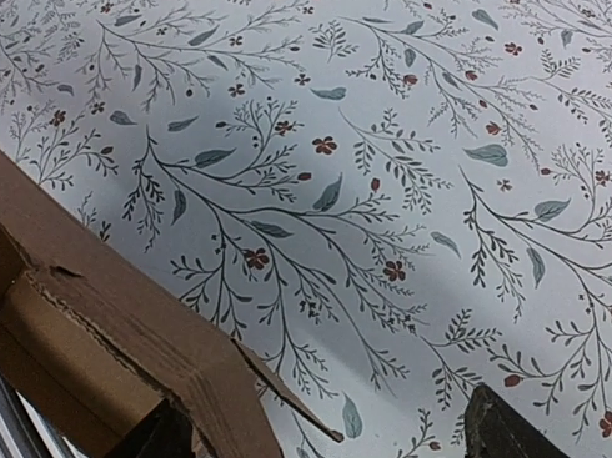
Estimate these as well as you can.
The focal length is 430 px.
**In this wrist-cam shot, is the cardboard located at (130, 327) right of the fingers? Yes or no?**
no

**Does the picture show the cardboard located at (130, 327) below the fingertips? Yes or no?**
no

